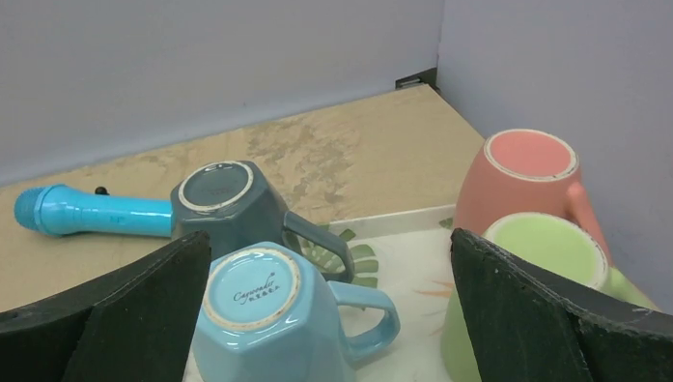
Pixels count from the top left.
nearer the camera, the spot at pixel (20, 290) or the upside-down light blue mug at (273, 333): upside-down light blue mug at (273, 333)
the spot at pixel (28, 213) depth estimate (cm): 37
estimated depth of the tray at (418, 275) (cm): 33
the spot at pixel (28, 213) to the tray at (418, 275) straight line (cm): 35
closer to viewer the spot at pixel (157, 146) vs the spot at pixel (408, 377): spot at pixel (408, 377)
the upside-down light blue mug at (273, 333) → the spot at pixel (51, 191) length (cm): 31
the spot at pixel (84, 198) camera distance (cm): 38
